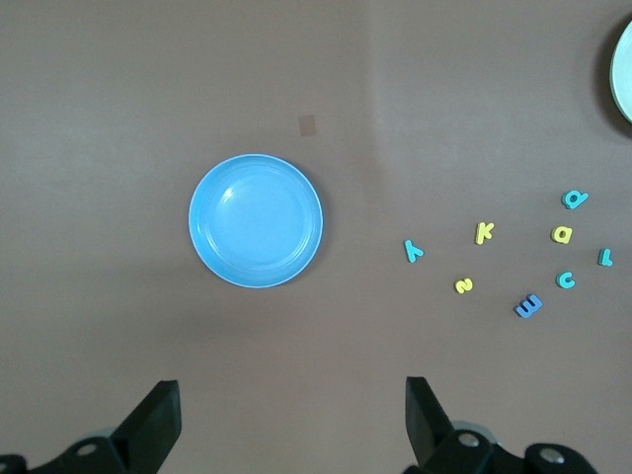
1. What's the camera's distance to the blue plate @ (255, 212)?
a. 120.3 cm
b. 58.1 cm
b.
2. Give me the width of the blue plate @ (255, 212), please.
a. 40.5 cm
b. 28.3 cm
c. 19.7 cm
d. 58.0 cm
c.
